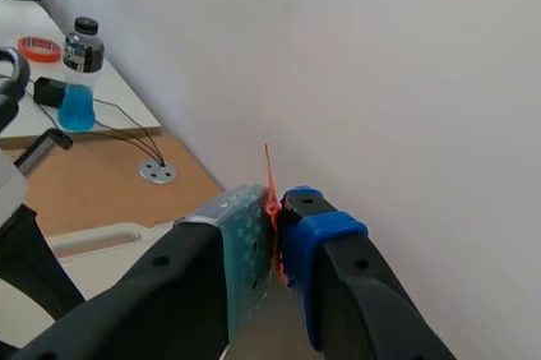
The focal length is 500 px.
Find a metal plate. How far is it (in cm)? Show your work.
Pixel: (157, 174)
Opposite edges: (139, 171), (175, 171)
Size in pixels = 175 − 139 = 36 px
True size ≈ 7.0 cm
Distance = focal length × true size / size in pixels = 500 × 7.0 / 36 = 97.2 cm
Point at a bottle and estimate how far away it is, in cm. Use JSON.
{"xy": [83, 52], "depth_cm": 91.3}
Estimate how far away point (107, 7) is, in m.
1.260
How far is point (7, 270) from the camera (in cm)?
22.2
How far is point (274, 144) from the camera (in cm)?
90.8
